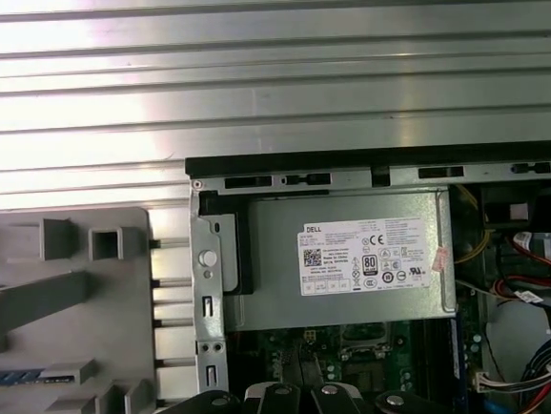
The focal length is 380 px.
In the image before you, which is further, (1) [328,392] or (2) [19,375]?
(2) [19,375]

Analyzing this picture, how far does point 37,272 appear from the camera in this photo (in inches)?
14.46

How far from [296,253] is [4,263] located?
1.038ft

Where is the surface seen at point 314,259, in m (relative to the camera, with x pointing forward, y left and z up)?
(0.224, -0.023, -0.031)

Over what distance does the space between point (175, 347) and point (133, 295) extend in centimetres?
6.7

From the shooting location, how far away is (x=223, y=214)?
0.21m

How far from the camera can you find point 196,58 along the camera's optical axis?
39.0cm

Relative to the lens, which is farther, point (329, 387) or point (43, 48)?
point (43, 48)

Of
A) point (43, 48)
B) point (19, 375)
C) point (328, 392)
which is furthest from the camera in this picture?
point (43, 48)

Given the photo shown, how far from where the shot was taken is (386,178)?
219 millimetres

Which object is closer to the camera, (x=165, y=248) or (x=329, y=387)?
(x=329, y=387)

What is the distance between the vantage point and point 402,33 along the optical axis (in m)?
0.40

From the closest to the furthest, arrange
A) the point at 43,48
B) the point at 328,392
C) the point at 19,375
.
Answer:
the point at 328,392, the point at 19,375, the point at 43,48

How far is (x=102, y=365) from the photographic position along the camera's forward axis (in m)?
0.36

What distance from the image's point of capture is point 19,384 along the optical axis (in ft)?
1.10

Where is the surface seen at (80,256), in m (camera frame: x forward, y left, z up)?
(0.370, 0.193, -0.049)

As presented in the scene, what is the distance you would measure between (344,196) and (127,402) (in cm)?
26.7

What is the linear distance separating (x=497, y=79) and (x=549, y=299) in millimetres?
233

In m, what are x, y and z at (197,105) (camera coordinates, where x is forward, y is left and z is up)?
(0.388, 0.079, 0.103)

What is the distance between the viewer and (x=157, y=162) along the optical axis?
1.258 feet

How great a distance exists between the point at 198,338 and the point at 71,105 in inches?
11.83

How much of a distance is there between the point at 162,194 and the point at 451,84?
1.046ft

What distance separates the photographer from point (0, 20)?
38.9 cm
